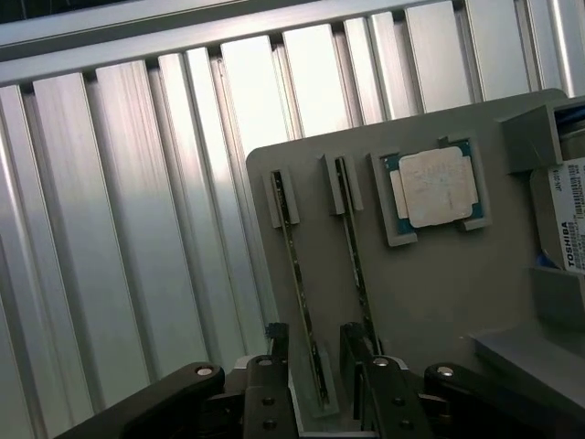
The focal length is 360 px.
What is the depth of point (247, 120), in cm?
22.9
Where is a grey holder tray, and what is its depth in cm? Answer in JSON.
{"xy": [430, 302], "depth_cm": 22.3}
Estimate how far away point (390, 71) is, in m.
0.230
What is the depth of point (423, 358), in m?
0.224
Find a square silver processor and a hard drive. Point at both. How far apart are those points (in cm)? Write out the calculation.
Square silver processor: pixel (434, 188), depth ≈ 20.9 cm
Hard drive: pixel (571, 229), depth ≈ 19.2 cm
Difference in the image plane ≈ 7.2 cm
Depth difference = 20.9 − 19.2 = 1.7 cm
Straight-line distance = √(difference in the image plane² + depth difference²) = √(7.2² + 1.7²) = 7.4 cm
